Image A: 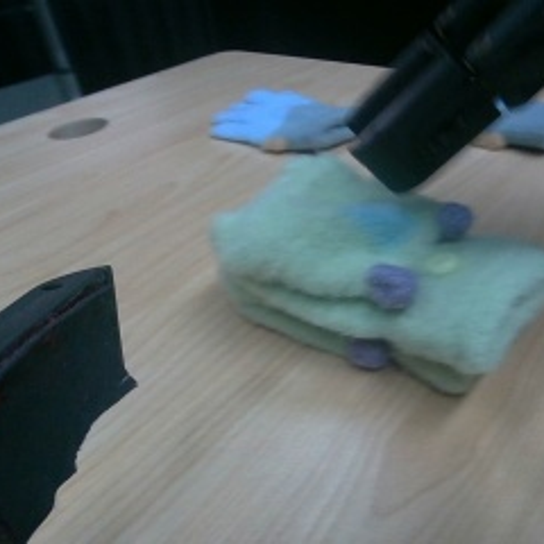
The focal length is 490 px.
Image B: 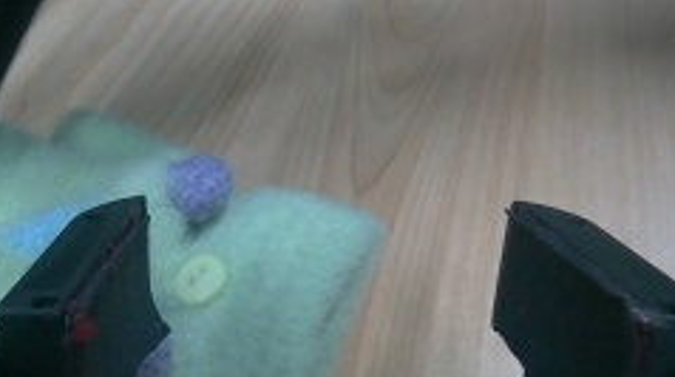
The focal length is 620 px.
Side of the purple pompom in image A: right.
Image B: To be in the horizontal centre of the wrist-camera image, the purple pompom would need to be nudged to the right.
